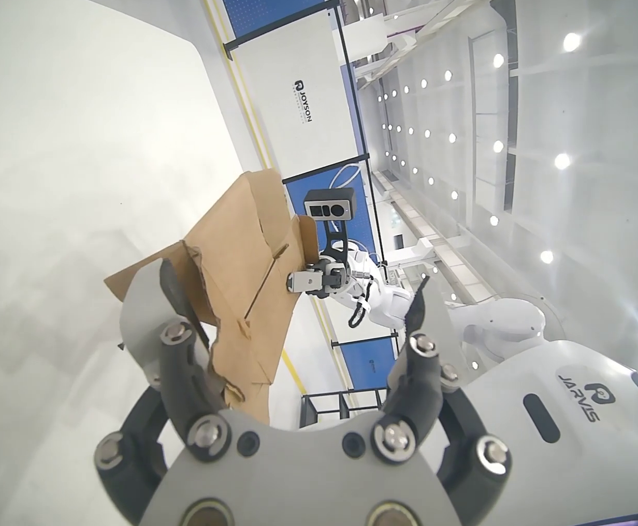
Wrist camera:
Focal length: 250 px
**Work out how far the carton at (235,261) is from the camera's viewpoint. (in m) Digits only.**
0.156

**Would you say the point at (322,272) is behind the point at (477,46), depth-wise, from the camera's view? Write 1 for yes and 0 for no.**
0

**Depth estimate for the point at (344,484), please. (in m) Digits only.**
0.050

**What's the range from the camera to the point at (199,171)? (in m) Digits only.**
0.425

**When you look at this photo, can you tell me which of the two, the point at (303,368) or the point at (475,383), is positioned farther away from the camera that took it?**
point at (303,368)

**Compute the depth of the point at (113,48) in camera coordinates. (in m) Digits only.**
0.270

